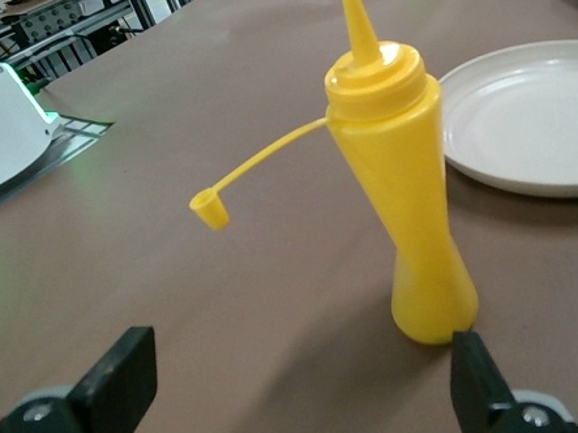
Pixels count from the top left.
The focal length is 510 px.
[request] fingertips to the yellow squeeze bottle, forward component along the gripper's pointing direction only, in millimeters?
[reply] 18
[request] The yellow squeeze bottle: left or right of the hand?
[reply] right
